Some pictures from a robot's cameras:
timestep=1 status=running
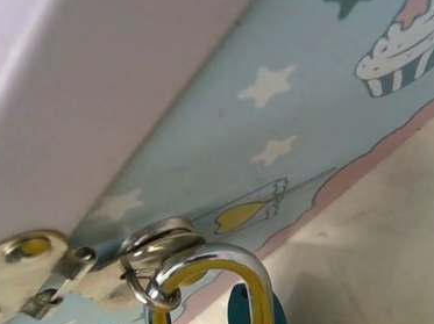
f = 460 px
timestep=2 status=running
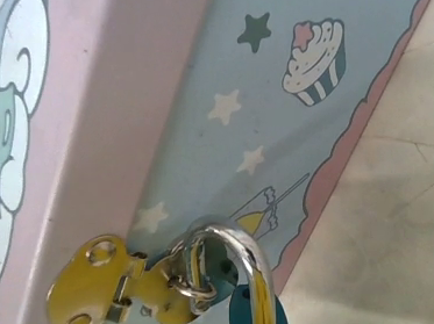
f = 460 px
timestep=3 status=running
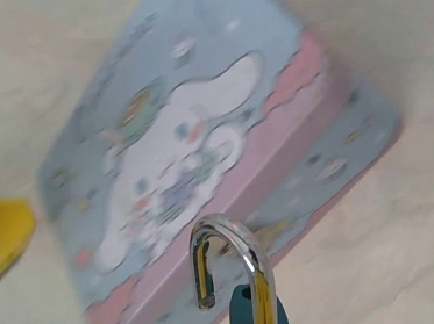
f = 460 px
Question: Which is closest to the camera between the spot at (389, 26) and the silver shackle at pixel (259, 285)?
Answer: the silver shackle at pixel (259, 285)

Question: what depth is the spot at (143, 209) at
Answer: 21.5 cm

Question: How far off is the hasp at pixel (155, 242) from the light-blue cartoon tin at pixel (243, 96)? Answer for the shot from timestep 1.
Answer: 2.6 cm

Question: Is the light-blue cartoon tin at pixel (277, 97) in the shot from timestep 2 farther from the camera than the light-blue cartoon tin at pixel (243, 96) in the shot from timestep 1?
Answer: yes

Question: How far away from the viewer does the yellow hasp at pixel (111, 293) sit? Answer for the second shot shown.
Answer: 8.2 cm

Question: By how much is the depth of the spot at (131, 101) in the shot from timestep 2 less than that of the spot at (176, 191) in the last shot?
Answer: 13.3 cm

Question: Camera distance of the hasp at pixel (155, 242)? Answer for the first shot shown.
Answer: 6.8 cm

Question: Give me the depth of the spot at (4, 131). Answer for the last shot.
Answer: 52.6 cm

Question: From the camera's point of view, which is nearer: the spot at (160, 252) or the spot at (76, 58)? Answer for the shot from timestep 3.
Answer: the spot at (160, 252)

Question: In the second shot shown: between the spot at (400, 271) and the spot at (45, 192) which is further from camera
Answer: the spot at (400, 271)

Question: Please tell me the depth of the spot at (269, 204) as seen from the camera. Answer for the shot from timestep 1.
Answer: 8.2 cm

